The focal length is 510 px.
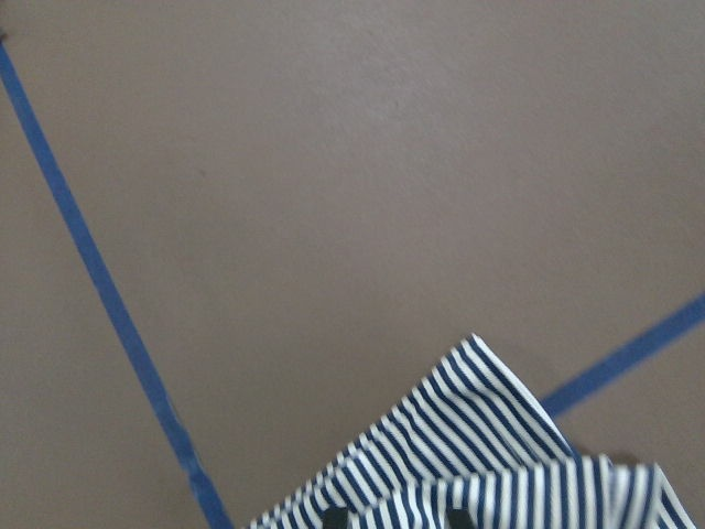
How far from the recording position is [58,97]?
0.973 feet

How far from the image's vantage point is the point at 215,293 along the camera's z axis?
25.4cm

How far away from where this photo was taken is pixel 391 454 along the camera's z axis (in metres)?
0.223

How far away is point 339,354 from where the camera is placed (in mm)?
238

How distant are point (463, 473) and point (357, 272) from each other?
0.329 feet

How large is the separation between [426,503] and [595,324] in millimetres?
107

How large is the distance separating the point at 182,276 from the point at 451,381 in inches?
5.60

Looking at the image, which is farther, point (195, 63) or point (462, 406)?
point (195, 63)

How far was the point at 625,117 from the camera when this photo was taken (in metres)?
0.247

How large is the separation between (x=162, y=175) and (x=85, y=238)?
5.3 centimetres

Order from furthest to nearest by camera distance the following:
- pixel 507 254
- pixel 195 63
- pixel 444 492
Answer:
pixel 195 63
pixel 507 254
pixel 444 492

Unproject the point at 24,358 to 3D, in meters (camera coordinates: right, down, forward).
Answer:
(-0.169, 0.049, 0.261)

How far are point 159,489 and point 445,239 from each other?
0.178 metres

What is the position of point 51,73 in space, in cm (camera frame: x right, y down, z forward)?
(-18.0, -11.3, 30.1)

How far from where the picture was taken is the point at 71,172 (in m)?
0.284

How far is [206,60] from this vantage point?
288 mm

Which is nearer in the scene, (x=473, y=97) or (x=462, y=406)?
(x=462, y=406)

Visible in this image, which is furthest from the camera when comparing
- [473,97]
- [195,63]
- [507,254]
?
[195,63]

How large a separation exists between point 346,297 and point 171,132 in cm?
13.6

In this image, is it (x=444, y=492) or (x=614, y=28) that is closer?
(x=444, y=492)

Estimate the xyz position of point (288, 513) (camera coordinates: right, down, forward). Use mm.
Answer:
(-29, 109, 223)

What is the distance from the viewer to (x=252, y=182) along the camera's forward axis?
0.266m

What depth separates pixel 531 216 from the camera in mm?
242
